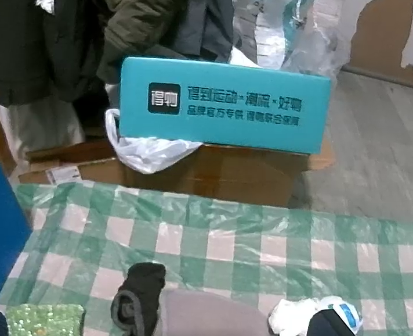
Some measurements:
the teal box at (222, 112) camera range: 577 millimetres
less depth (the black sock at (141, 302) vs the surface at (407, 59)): the black sock at (141, 302)
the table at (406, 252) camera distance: 388 millimetres
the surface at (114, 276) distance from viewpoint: 352 millimetres
